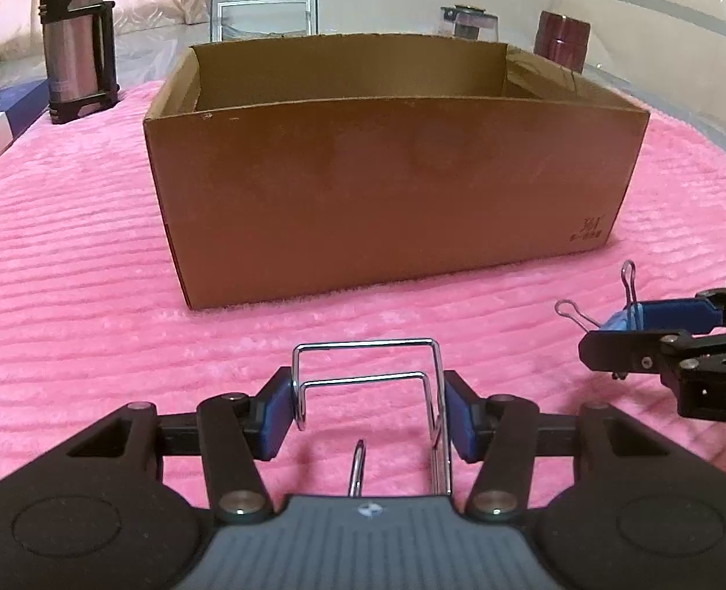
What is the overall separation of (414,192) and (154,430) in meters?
0.20

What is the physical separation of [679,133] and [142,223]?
39.23 inches

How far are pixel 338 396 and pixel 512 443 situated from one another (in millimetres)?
146

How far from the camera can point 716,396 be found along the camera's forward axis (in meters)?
0.10

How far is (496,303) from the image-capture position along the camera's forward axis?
0.28m

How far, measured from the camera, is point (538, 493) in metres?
0.17

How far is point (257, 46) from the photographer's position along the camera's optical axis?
34.0 centimetres

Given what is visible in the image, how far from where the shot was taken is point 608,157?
265 millimetres

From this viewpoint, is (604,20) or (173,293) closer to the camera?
(173,293)

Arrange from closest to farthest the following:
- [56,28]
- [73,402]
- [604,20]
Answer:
[73,402], [56,28], [604,20]

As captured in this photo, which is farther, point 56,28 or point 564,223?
point 56,28

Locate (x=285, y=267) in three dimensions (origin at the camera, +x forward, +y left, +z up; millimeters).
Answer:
(256, 47, 17)

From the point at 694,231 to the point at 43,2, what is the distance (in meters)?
0.95

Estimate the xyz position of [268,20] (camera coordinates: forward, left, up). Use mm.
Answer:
(717, 191, 541)

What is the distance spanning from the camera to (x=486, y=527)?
0.06m

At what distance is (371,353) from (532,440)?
6.37 inches

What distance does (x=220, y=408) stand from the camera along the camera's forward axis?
0.10 meters

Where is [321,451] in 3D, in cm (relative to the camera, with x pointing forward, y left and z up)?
(19.5, 2.0, -7.4)

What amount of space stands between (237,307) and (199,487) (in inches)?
4.82

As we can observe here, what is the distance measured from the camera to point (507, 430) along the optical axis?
88mm

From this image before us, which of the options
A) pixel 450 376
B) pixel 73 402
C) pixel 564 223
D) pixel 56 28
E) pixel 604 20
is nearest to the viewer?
pixel 450 376

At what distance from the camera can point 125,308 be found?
0.839 ft

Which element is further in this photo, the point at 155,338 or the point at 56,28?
the point at 56,28
